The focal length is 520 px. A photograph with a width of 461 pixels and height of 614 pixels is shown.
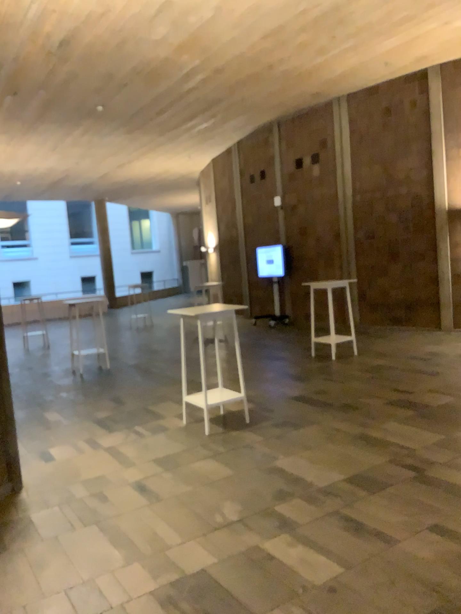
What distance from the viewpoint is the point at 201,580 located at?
8.62ft

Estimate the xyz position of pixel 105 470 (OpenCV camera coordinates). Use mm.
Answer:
(-998, 1371, 4168)

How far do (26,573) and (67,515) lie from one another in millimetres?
626

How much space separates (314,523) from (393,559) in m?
0.54

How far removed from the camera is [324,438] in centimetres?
445

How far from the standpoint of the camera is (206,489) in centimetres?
366

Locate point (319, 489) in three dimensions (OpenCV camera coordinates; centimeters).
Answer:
(61, 129, 351)

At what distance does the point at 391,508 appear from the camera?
10.5ft

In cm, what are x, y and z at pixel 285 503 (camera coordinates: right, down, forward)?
(36, 132, 335)

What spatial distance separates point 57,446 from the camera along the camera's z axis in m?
4.80

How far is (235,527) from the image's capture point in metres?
3.12

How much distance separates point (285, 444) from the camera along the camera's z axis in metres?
4.41

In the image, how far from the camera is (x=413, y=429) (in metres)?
4.52

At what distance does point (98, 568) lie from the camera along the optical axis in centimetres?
283
